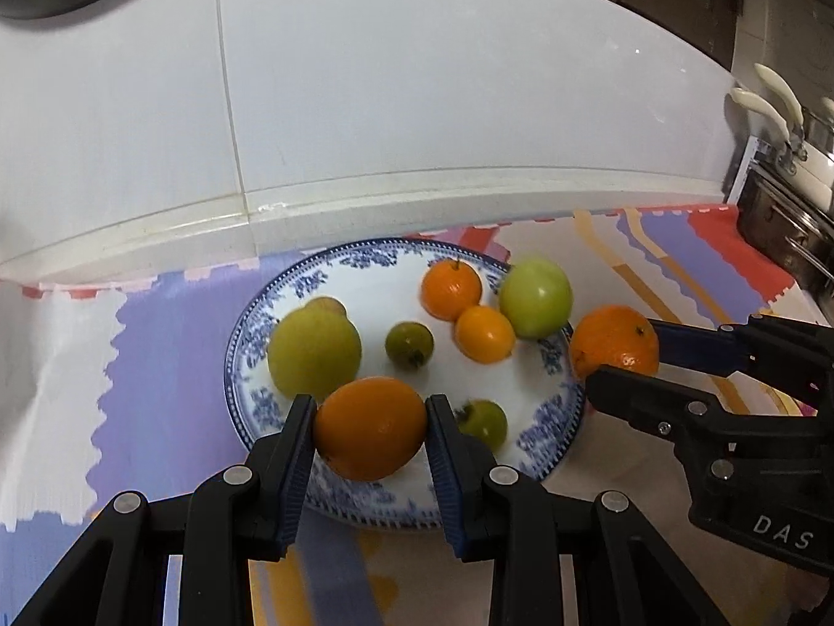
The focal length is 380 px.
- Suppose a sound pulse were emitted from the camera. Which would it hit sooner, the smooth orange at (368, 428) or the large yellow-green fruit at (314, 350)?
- The smooth orange.
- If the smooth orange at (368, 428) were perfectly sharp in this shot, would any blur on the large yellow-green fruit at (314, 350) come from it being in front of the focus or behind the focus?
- Behind the focus.
